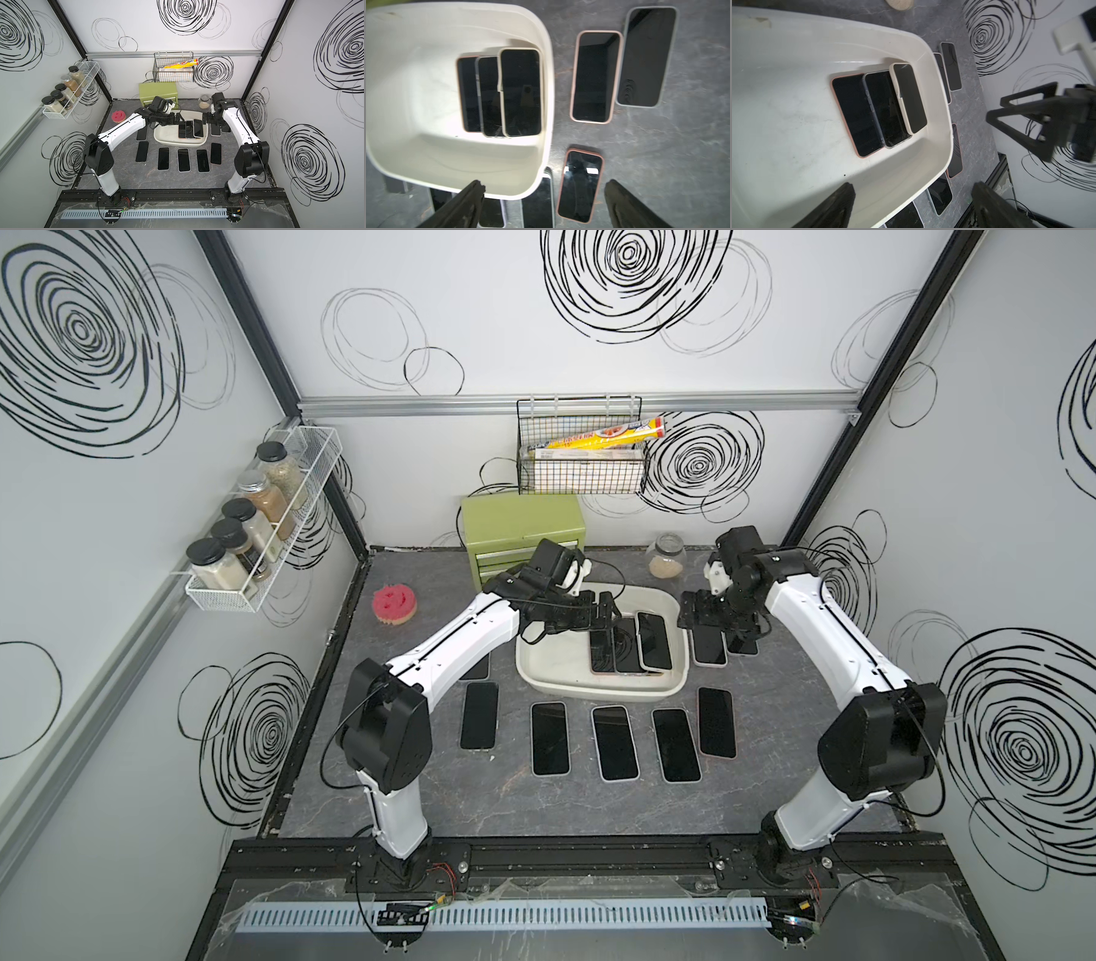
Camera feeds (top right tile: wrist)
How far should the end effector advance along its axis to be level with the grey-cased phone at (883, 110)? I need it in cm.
17.9 cm
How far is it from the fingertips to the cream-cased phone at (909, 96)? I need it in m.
0.213 m
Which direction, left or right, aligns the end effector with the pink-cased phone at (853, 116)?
left
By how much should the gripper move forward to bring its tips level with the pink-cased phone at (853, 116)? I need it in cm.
15.0 cm
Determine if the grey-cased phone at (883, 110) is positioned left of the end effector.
yes
